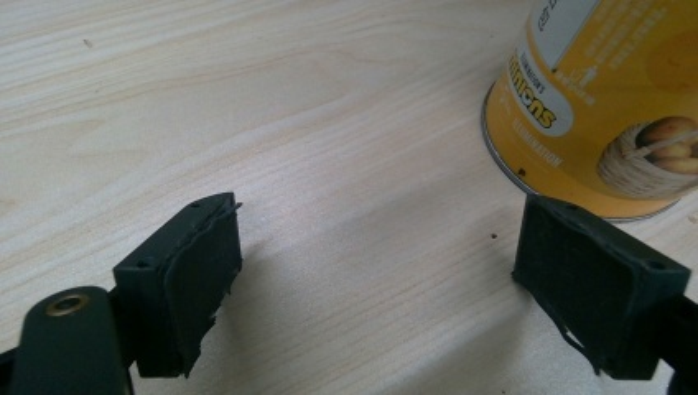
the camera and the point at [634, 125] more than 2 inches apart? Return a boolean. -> true
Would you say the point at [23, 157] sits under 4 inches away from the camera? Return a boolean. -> false
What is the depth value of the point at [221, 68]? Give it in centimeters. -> Close to 14.5 centimeters.
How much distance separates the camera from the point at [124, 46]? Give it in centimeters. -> Estimated at 15.1 centimeters.
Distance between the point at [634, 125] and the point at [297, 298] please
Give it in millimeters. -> My estimate is 95 millimeters.
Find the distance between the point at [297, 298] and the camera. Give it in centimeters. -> Estimated at 10.2 centimeters.
